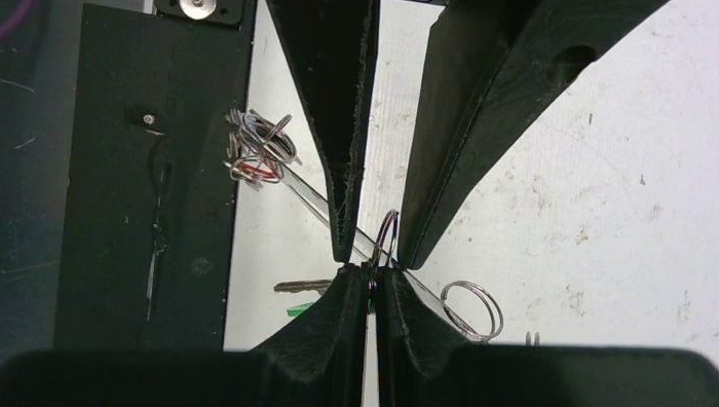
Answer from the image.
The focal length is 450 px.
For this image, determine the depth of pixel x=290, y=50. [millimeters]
Roughly 81 mm.
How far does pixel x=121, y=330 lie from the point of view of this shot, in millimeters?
Roughly 379 mm.
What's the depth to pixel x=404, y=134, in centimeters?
Roughly 42.4 cm.
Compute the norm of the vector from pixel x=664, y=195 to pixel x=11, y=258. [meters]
Roughly 0.633 m.
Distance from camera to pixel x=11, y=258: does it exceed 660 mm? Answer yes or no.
No.
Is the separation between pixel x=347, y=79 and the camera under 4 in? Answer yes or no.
Yes.
